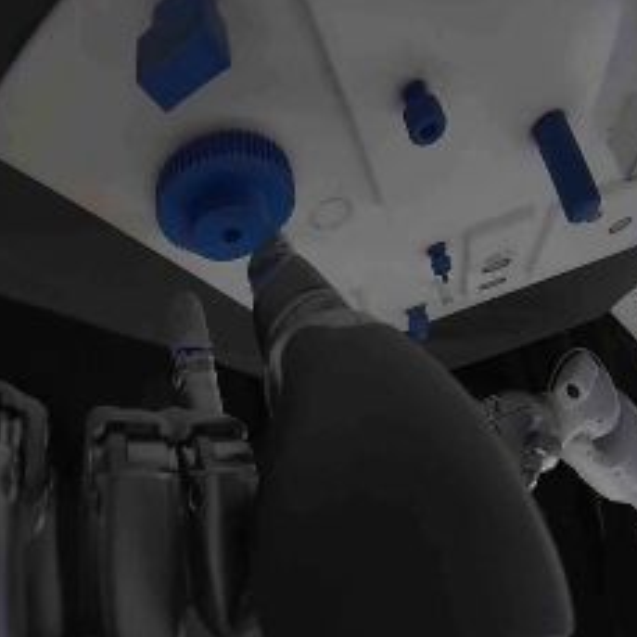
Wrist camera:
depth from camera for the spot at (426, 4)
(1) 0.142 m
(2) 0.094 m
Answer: (2)
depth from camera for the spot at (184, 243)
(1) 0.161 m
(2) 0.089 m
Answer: (1)
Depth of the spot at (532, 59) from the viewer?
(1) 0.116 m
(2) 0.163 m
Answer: (1)
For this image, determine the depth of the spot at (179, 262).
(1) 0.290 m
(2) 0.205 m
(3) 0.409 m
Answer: (2)
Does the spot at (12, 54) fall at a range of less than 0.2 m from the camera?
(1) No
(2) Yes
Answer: (2)
